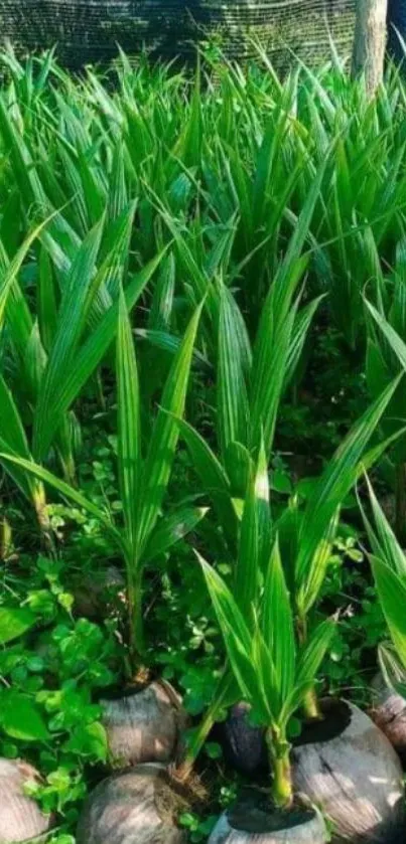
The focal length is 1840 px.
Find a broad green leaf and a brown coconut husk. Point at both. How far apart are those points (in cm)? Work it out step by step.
Broad green leaf: at (128, 428), depth: about 345.8 cm
Brown coconut husk: at (144, 724), depth: about 349.0 cm
Gap in the image plane: about 56.4 cm
Depth gap = 349.0 - 345.8 = 3.2 cm
Straight-line distance = sqrt(gap in the image plane^2 + depth gap^2) = sqrt(56.4^2 + 3.2^2) = 56.5 cm
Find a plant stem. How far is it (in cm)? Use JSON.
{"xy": [135, 614], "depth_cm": 354.6}
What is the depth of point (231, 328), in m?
3.623
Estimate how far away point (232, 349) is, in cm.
359.1
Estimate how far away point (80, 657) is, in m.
3.535
